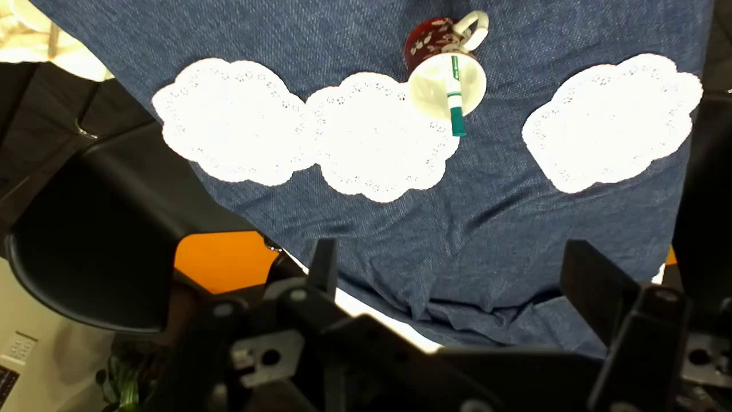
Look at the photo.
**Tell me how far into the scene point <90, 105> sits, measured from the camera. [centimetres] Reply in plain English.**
Point <90, 105> appears at a camera distance of 109.2 cm.

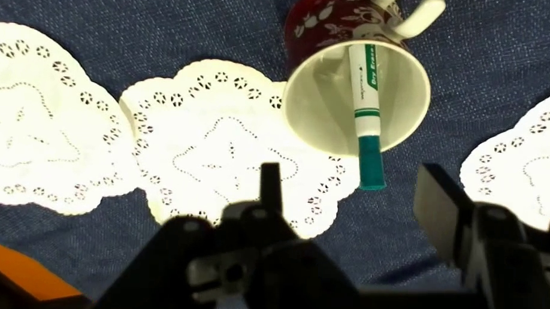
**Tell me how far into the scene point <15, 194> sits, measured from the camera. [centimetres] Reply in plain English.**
Point <15, 194> appears at a camera distance of 48.4 cm.

